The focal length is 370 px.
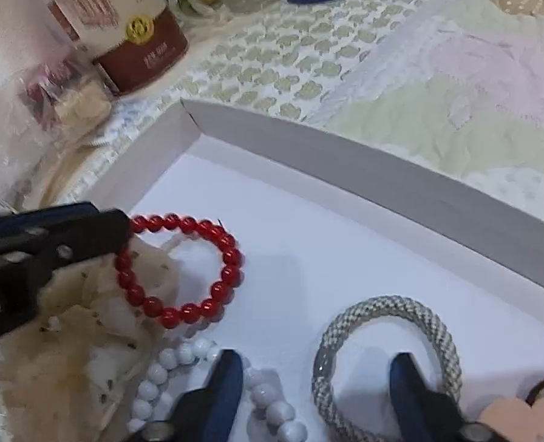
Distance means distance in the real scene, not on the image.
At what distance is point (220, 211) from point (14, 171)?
254mm

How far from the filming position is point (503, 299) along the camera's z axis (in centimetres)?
12.3

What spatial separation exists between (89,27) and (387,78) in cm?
28.1

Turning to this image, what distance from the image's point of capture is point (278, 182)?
0.656 ft

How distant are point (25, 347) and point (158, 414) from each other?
8.8 centimetres

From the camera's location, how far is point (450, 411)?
0.079 m

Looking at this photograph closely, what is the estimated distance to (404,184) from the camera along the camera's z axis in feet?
0.484

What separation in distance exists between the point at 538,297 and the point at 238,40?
332 millimetres

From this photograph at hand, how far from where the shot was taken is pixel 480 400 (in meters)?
0.106

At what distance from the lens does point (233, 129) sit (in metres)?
0.220

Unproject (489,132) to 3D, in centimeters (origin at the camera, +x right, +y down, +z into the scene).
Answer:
(11.7, -5.2, 17.4)

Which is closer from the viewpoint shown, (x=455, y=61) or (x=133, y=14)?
(x=455, y=61)

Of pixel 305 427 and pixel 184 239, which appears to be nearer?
pixel 305 427

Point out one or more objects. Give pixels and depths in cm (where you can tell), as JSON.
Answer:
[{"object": "tray", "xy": [390, 166], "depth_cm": 14.7}, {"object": "grey woven bracelet", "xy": [387, 375]}, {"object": "white bead strand", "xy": [269, 433]}, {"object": "cream scrunchie", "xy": [87, 323], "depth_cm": 15.9}]

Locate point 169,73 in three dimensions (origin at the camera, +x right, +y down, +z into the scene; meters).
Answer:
(-0.109, -0.154, 0.357)

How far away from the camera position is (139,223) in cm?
18.1

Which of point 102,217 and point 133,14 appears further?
point 133,14

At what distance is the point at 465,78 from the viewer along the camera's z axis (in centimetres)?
20.4
